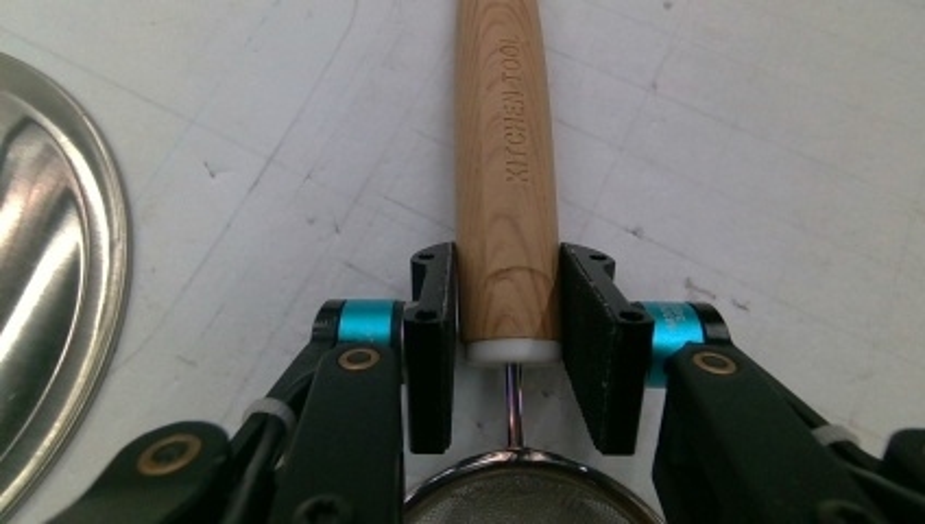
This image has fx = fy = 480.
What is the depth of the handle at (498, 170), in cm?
9.5
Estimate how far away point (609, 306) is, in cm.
7.1
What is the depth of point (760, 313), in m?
0.112
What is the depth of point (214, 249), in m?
0.116
